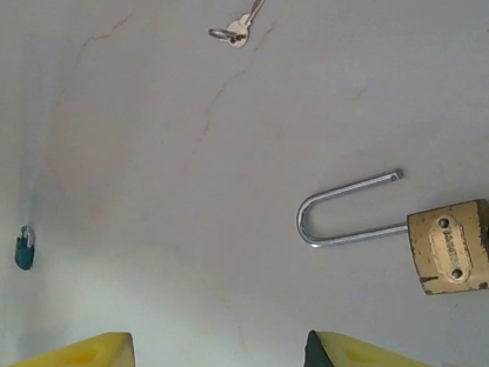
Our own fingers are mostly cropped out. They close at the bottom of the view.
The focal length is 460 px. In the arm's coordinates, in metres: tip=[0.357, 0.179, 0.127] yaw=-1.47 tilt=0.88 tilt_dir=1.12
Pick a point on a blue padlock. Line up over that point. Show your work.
Blue padlock: pixel (25, 242)
Going straight down, the gripper lands at: (424, 276)
Gap right in the picture ≈ -0.383 m
Gap up in the picture ≈ -0.037 m (as if seen from straight overhead; perspective puts the point's pixel above the landing spot)
Picture right, in the arm's axes = (cos(yaw), sin(yaw)) = (cos(-1.47), sin(-1.47)) = (0.101, -0.995)
Picture up, in the arm's axes = (-sin(yaw), cos(yaw)) = (0.995, 0.101)
Move = gap right × picture right + gap up × picture up = -0.383 × (0.101, -0.995) + (-0.037) × (0.995, 0.101) = (-0.075, 0.377) m
Goal = tip + move = (0.357, 0.179) + (-0.075, 0.377) = (0.282, 0.556) m
Distance to move = √((-0.075)² + 0.377²) = 0.384 m
Lined up before the move (within 0.02 m)? 0.384 ≥ 0.02, so no
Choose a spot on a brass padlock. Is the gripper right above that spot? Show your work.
Brass padlock: pixel (456, 240)
Going straight down, the gripper lands at: (424, 276)
Gap right in the picture ≈ 0.010 m
Gap up in the picture ≈ 0.014 m
Picture right, in the arm's axes = (cos(yaw), sin(yaw)) = (cos(-1.47), sin(-1.47)) = (0.101, -0.995)
Picture up, in the arm's axes = (-sin(yaw), cos(yaw)) = (0.995, 0.101)
Move = gap right × picture right + gap up × picture up = 0.010 × (0.101, -0.995) + 0.014 × (0.995, 0.101) = (0.015, -0.009) m
Goal = tip + move = (0.357, 0.179) + (0.015, -0.009) = (0.372, 0.170) m
Distance to move = √(0.015² + (-0.009)²) = 0.017 m
Lined up (within 0.02 m)? 0.017 < 0.02, so yes
